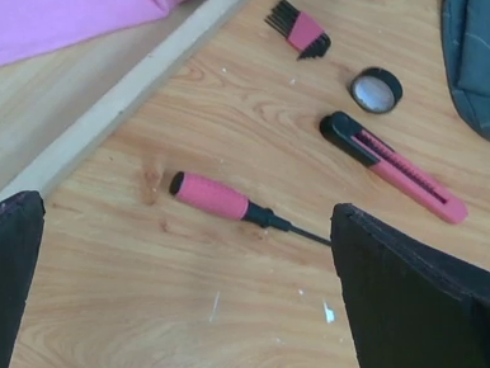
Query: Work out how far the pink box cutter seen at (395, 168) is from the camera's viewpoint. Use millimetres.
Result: About 420 mm from the camera.
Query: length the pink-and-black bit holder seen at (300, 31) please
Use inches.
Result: That's around 2.5 in.
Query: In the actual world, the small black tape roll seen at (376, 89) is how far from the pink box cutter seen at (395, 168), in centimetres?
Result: Somewhere around 6.9 cm.
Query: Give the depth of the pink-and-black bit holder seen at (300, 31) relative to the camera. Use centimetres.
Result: Close to 44.1 cm.
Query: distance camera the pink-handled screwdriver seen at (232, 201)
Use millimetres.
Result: I'd say 353 mm.
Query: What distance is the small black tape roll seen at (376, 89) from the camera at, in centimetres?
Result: I'd say 42.7 cm.
